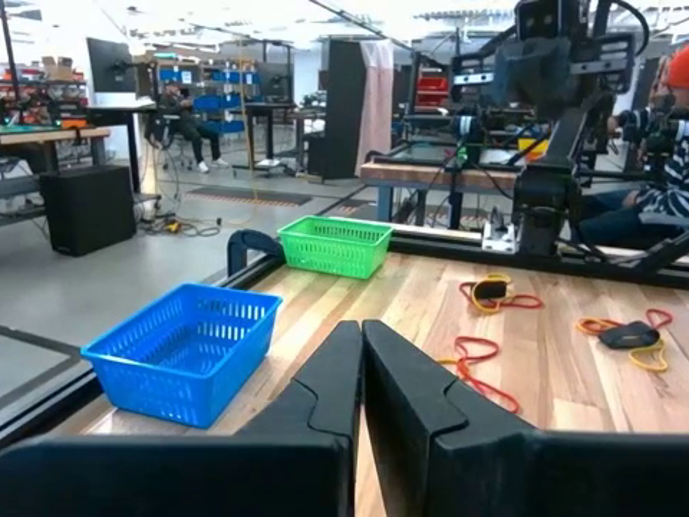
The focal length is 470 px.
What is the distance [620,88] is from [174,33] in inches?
193.07

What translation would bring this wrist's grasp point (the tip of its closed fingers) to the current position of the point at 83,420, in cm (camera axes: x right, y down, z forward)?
(-21.0, 10.7, 24.3)

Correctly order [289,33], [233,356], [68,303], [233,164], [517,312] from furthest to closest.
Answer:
1. [233,164]
2. [289,33]
3. [68,303]
4. [517,312]
5. [233,356]

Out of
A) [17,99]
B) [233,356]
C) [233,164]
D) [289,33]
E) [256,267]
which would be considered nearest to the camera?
[233,356]

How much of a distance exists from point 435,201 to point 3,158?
119.57 inches

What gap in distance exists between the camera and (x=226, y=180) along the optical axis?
551.4 centimetres

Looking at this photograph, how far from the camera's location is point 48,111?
3312 mm

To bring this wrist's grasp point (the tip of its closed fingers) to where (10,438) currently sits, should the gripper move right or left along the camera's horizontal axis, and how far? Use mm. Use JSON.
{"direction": "left", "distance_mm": 243}

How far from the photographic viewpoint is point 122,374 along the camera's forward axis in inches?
13.23

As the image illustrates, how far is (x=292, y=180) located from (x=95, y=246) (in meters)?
2.817

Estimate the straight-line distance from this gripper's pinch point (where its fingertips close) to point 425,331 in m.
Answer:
0.428

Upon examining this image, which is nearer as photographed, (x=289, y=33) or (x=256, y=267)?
(x=256, y=267)

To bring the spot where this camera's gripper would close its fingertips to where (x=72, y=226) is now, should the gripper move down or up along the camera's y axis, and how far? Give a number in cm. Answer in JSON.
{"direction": "up", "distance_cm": 24.3}

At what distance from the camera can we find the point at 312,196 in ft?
16.326

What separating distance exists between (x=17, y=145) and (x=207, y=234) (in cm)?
147.8

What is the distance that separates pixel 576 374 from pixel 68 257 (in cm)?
341.9

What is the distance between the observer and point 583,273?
70.1 cm

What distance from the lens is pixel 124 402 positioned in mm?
353

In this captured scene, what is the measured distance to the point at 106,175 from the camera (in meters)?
3.269

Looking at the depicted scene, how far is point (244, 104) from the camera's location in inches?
191.93

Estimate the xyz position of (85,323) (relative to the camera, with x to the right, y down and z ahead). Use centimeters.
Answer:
(-131.3, 33.0, 227.6)

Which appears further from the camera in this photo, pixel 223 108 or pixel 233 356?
pixel 223 108

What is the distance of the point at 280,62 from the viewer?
4.811m

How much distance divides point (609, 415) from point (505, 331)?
0.150 metres

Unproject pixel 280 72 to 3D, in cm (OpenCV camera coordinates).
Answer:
(-67.2, -194.3, 483.2)

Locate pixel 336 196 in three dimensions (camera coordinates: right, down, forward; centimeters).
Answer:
(-9.2, -66.7, 498.2)
